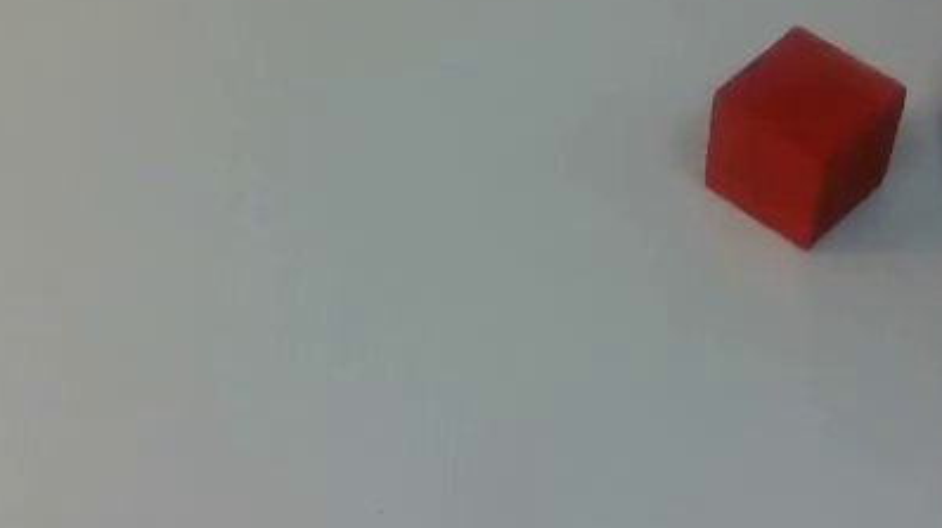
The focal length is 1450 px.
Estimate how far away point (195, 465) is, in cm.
49.1
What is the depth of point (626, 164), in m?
0.568
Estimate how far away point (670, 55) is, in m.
0.606
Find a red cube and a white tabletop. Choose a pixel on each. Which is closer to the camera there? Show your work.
Red cube: at (803, 136), depth ~ 50.5 cm
White tabletop: at (315, 174), depth ~ 57.2 cm
Comparison: 50.5 < 57.2
Closer: red cube
